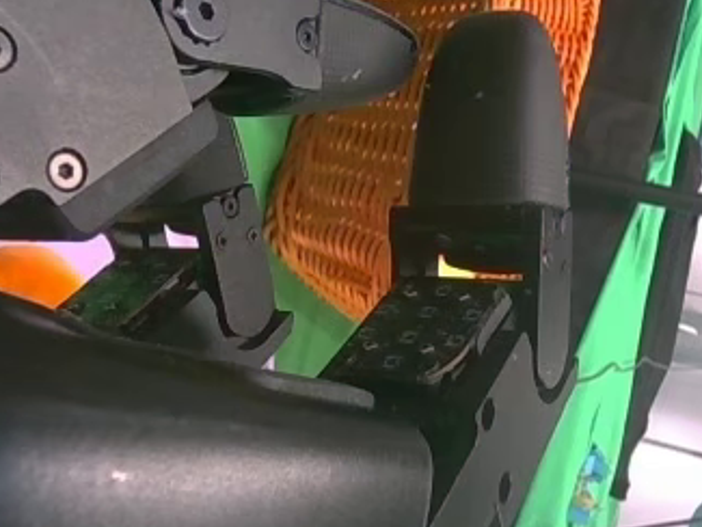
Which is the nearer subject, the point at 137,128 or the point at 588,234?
the point at 137,128

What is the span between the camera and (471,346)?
13.9 centimetres

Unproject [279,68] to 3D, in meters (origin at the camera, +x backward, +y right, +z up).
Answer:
(-0.133, -0.011, 0.031)

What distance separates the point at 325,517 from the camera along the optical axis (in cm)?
8.7

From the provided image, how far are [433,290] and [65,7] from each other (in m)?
0.08

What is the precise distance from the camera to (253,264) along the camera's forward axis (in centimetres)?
18.5

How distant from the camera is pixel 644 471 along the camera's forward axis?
1.92m

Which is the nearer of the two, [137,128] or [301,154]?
[137,128]

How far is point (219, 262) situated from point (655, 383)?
4.154 feet

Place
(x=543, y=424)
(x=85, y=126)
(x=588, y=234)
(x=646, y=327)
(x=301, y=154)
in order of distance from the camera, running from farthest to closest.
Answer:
(x=646, y=327)
(x=588, y=234)
(x=301, y=154)
(x=543, y=424)
(x=85, y=126)

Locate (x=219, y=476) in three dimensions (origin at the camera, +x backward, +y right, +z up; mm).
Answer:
(-78, -12, -19)

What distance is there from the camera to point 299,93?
143mm

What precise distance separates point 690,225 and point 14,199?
4.598 feet

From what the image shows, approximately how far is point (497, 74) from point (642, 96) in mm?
883

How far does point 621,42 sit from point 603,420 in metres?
0.47

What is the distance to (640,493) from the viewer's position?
6.283 feet

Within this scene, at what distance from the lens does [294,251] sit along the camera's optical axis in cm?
36.3

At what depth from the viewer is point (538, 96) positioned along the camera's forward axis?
152 mm

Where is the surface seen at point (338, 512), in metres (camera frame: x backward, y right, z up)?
(-0.088, -0.001, -0.026)

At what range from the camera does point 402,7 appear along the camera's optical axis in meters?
0.36

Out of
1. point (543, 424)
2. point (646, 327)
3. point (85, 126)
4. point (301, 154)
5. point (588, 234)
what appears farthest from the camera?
point (646, 327)
